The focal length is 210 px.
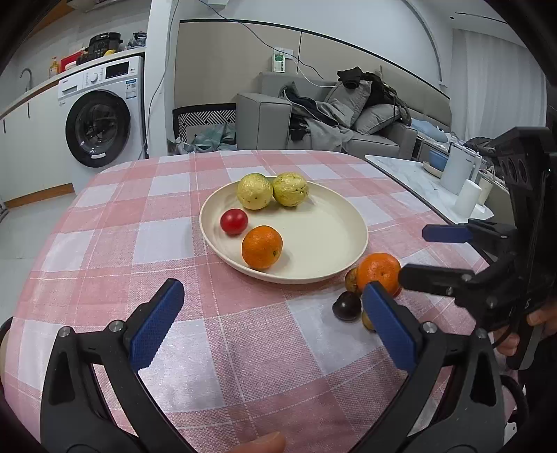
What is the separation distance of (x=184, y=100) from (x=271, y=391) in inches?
93.48

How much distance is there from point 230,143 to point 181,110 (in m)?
0.636

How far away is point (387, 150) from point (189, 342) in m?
1.990

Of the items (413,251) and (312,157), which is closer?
(413,251)

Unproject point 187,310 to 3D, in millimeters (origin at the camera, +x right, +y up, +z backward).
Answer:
(-83, -89, -185)

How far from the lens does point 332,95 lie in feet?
5.987

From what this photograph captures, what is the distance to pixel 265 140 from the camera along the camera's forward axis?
1.352 meters

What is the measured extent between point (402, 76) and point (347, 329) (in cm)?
346.8

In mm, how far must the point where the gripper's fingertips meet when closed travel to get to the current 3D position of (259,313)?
85

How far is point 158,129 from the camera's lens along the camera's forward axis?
125.7 cm

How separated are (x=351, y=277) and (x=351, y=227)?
4.11 inches

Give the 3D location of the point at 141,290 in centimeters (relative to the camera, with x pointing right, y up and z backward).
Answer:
(-14.3, -7.8, -19.2)

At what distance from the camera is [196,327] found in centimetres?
17.2

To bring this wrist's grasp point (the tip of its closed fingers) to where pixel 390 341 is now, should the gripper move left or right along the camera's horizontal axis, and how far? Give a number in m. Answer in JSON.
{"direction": "right", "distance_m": 0.052}

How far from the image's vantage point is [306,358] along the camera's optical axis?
0.157 metres

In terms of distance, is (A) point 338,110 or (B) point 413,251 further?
(A) point 338,110

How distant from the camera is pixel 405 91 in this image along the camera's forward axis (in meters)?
2.334

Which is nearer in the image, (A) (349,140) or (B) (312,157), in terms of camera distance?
(B) (312,157)

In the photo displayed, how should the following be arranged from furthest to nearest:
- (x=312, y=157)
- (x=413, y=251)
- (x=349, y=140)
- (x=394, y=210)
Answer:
(x=349, y=140) → (x=312, y=157) → (x=394, y=210) → (x=413, y=251)

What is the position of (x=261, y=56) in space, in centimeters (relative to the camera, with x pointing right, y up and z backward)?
(-12.1, 174.0, -181.9)

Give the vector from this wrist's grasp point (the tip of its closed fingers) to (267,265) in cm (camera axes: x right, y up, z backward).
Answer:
(-0.5, -1.5, -9.5)

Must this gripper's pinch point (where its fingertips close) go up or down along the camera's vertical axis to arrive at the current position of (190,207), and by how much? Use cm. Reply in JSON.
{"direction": "up", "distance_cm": 5.4}

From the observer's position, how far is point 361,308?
198mm

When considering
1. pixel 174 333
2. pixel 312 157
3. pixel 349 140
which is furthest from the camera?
pixel 349 140

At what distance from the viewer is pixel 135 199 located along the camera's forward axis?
33.9 cm

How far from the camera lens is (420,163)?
1.221m

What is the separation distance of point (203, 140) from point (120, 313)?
209.9 cm
